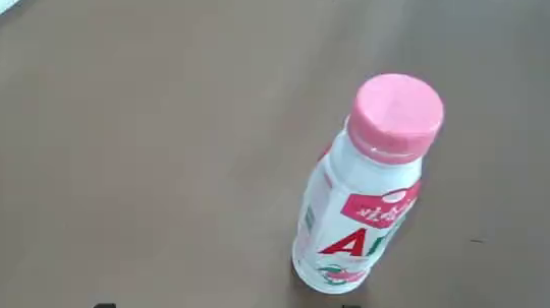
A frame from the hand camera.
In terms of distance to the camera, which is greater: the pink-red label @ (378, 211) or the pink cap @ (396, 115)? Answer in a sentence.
Measured from the camera, the farther of the pink-red label @ (378, 211) and the pink cap @ (396, 115) is the pink-red label.
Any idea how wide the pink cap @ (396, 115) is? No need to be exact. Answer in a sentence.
Measured across, the pink cap @ (396, 115) comes to 4 cm.
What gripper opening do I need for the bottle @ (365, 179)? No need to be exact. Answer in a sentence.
The bottle @ (365, 179) has a width of 6 cm.
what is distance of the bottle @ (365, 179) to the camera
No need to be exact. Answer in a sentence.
The depth of the bottle @ (365, 179) is 20 cm.
